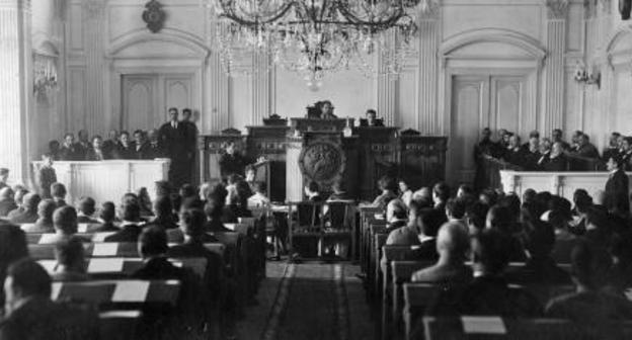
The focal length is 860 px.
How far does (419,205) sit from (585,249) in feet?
10.0

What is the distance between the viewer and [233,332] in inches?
275

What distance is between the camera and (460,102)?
16.9 m

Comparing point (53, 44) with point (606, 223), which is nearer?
point (606, 223)

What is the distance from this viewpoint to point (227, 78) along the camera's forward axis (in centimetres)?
1673

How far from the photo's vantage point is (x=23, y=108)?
13.0 metres

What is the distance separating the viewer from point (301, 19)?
1020cm

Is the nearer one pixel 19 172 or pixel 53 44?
pixel 19 172

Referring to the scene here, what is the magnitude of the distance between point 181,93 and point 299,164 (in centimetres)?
481

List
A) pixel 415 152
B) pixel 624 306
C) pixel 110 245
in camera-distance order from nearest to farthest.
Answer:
pixel 624 306
pixel 110 245
pixel 415 152

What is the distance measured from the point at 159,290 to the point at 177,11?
1286 centimetres

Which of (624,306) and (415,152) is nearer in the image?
(624,306)

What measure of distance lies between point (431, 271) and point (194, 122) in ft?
40.0

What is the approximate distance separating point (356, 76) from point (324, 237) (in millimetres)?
6887

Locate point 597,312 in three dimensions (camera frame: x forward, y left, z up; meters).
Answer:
(4.11, -1.34, -0.68)

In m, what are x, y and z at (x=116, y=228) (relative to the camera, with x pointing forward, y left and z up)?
(7.19, 1.67, -0.49)

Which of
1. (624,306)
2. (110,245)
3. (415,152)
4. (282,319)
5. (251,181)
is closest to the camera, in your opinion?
(624,306)

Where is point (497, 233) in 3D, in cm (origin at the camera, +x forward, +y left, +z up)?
(443, -94, -33)

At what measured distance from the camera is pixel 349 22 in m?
9.83

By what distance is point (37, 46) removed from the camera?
14.9 m

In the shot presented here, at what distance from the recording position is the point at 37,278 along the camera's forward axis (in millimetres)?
3602

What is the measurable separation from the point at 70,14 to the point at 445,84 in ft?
24.2

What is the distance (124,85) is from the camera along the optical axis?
1694 cm
